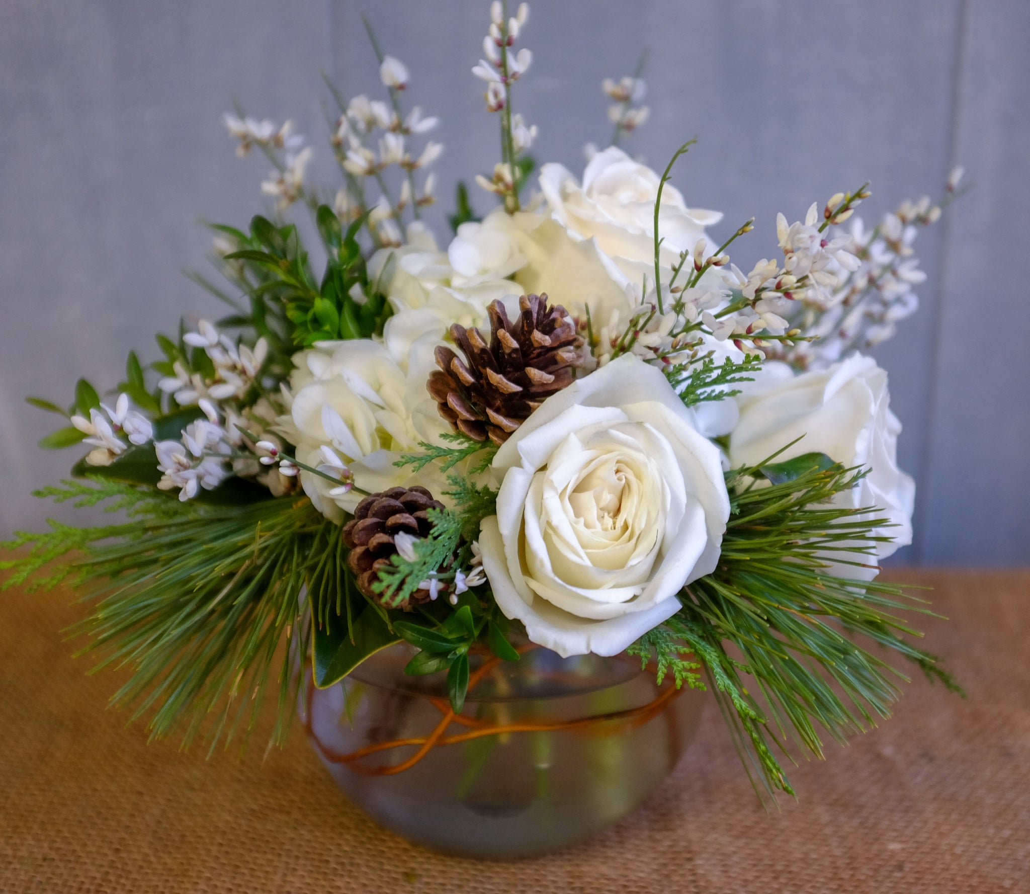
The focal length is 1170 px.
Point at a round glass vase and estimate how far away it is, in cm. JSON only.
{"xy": [500, 748], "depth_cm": 42.5}
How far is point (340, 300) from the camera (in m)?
0.464
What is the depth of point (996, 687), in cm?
60.8
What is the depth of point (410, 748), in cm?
43.2
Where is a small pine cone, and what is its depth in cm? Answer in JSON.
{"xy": [505, 369], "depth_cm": 39.4}
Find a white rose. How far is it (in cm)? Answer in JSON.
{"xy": [603, 512], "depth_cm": 39.2}
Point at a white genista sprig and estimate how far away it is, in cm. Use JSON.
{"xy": [383, 155], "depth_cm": 50.7}
